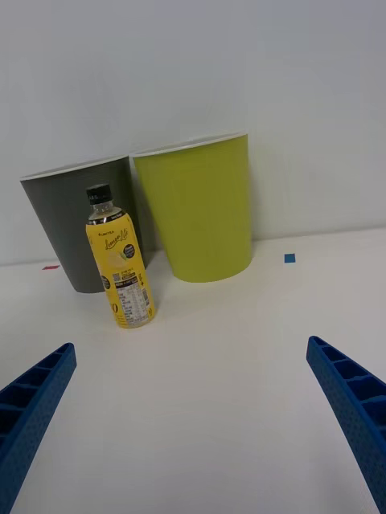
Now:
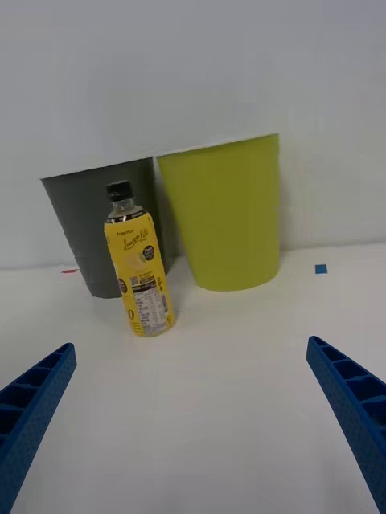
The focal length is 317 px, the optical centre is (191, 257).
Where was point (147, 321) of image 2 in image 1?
[130, 314]
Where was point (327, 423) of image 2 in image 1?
[290, 395]
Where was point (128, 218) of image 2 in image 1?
[108, 220]
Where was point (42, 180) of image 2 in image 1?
[21, 182]
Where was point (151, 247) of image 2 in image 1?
[131, 246]
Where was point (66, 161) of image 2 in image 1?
[42, 159]
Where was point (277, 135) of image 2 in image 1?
[246, 136]
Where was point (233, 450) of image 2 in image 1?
[211, 423]
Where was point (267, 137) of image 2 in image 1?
[236, 139]
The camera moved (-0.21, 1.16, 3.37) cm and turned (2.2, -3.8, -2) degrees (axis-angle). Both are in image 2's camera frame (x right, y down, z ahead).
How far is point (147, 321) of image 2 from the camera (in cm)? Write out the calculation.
Same point in image 1: (130, 314)
Lens distortion: small
With the camera's turn undone = (130, 314) rotated by (-2.2, 3.8, 2) degrees = (149, 324)
Shift in y = 324 - 321 = 3 px, too small to triangulate
Estimated depth: about 42.1 cm
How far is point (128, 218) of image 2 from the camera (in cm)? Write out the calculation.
Same point in image 1: (108, 220)
Lens distortion: small
With the camera's turn undone = (108, 220) rotated by (-2.2, 3.8, 2) degrees = (131, 230)
Shift in y = 230 - 218 = 12 px
Pixels from centre = 230 - 257 = -27 px
Depth = (focal length * move down - pixels from centre * move ahead) / shift = (317 * 1.16 - (-27) * 3.37) / 12 = (367.72 - (-90.99)) / 12 = 458.71 / 12 = 38.2 cm
